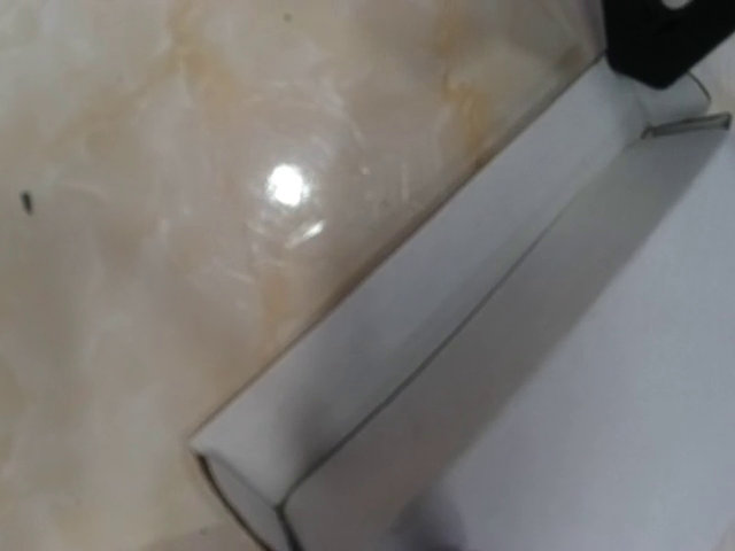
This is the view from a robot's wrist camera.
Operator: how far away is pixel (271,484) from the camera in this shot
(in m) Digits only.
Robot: 0.105
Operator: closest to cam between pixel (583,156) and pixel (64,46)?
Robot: pixel (64,46)
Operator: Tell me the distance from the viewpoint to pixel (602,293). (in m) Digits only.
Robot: 0.102
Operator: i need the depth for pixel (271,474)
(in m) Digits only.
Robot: 0.105
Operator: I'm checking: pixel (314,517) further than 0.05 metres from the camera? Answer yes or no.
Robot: yes
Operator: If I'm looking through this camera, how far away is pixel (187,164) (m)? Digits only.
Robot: 0.102
